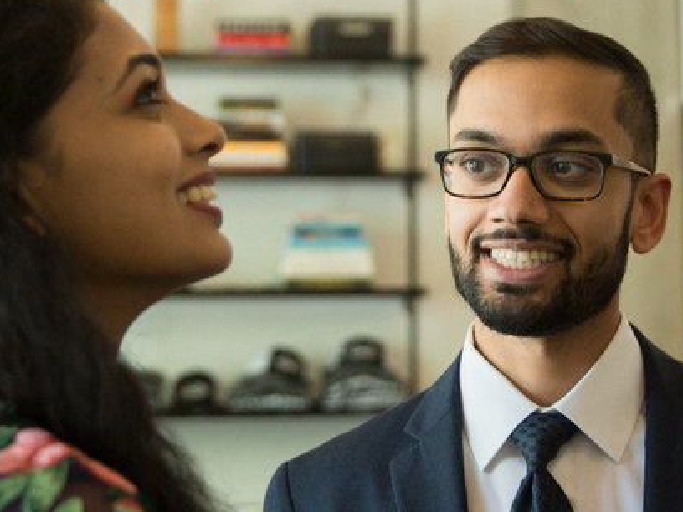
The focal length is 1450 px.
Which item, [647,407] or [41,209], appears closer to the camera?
[41,209]

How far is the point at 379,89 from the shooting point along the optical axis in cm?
544

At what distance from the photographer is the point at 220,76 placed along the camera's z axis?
17.7 ft

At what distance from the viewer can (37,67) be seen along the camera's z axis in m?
1.00

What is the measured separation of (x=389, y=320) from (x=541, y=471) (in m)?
3.98

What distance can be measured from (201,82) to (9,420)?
15.0ft

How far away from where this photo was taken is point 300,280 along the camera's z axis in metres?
5.16

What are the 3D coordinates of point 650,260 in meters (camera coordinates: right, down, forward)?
(1.14, 0.02, 5.29)

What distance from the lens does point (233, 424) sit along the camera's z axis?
17.6 feet

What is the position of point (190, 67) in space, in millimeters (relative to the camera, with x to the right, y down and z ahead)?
(-551, -688, 5343)

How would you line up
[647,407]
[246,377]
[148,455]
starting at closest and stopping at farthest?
[148,455]
[647,407]
[246,377]

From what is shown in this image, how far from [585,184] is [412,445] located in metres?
0.33

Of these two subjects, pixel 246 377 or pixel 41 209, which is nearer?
pixel 41 209

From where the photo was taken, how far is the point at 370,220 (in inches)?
213

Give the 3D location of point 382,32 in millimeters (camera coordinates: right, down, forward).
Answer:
(147, -800, 5184)

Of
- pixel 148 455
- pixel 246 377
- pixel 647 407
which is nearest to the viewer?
pixel 148 455

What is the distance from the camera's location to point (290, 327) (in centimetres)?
538

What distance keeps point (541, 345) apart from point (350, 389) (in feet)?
11.7

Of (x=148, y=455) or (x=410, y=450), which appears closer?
(x=148, y=455)

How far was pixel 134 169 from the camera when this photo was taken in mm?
1027

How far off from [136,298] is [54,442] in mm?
222

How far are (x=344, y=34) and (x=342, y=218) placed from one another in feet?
2.16

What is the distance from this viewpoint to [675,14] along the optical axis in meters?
5.37
